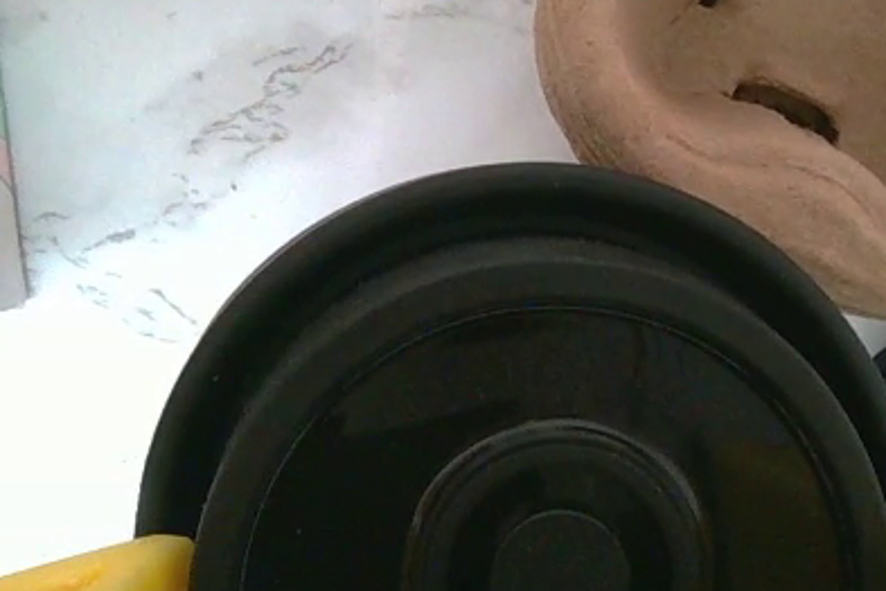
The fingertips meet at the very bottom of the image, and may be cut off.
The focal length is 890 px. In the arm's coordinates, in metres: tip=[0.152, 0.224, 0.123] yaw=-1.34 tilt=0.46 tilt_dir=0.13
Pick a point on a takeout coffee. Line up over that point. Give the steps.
Takeout coffee: pixel (530, 465)
Where the gripper would land: (545, 581)
Gap right in the image ≈ -0.002 m
Gap up in the image ≈ 0.015 m
Image right, in the arm's axes = (cos(yaw), sin(yaw)) = (cos(-1.34), sin(-1.34)) = (0.229, -0.973)
Image up, in the arm's axes = (-sin(yaw), cos(yaw)) = (0.973, 0.229)
Move = gap right × image right + gap up × image up = -0.002 × (0.229, -0.973) + 0.015 × (0.973, 0.229) = (0.014, 0.005) m
Target = tip + move = (0.152, 0.224) + (0.014, 0.005) = (0.166, 0.229) m
Distance to move = √(0.014² + 0.005²) = 0.015 m
Lined up before moving (within 0.02 m)? 0.015 < 0.02, so yes
